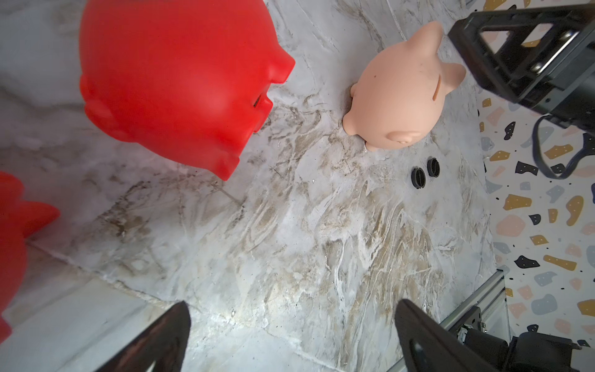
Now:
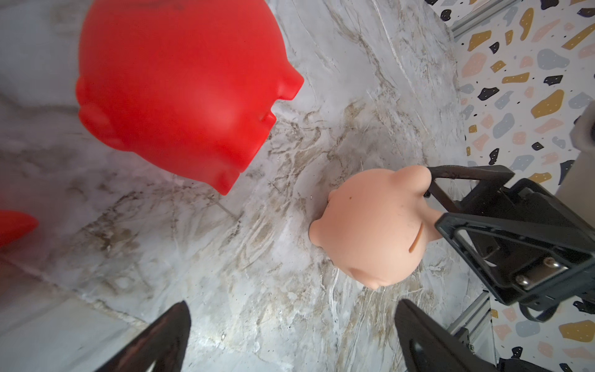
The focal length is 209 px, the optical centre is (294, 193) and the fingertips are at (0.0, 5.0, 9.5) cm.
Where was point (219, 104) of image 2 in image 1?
[211, 91]
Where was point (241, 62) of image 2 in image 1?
[228, 49]
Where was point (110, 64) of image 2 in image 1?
[107, 59]
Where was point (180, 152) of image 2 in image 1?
[178, 140]
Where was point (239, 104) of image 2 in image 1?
[230, 91]
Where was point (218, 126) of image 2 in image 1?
[211, 113]
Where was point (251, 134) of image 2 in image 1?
[243, 118]
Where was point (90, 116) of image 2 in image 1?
[95, 111]
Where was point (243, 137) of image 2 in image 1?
[236, 122]
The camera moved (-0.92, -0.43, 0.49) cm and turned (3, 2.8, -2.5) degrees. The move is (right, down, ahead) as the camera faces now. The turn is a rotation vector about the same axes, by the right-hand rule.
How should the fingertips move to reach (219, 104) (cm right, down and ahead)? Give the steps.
In image 1: (211, 91)
Lens distortion: small
Without the rotation = (211, 91) rotated by (-3, -2.8, 2.5) degrees = (205, 99)
Parallax in x = 205 − 219 = -14 px
Pixels from centre = 205 − 294 = -89 px
Depth = (focal length × move right − pixels from centre × move ahead) / parallax = (209 × (-0.92) − (-89) × 0.49) / (-14) = (-192.28 − (-43.61)) / (-14) = -148.67 / (-14) = 10.6 cm
Right of the camera ≈ -3.8 cm
Down from the camera ≈ -4.2 cm
Offset = (right, down, depth) − fingertips = (-3.8, -4.2, 10.6) − (0.0, 5.0, 9.5) = (-3.8, -9.2, 1.1) cm
Between the fingers? no
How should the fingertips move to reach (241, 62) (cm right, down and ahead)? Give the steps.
In image 1: (228, 49)
Lens distortion: small
Without the rotation = (228, 49) rotated by (-3, -2.8, 2.5) degrees = (225, 60)
Parallax in x = 225 − 241 = -16 px
Pixels from centre = 225 − 294 = -69 px
Depth = (focal length × move right − pixels from centre × move ahead) / parallax = (209 × (-0.92) − (-69) × 0.49) / (-16) = (-192.28 − (-33.81)) / (-16) = -158.47 / (-16) = 9.9 cm
Right of the camera ≈ -2.5 cm
Down from the camera ≈ -5.8 cm
Offset = (right, down, depth) − fingertips = (-2.5, -5.8, 9.9) − (0.0, 5.0, 9.5) = (-2.5, -10.8, 0.4) cm
Between the fingers? no
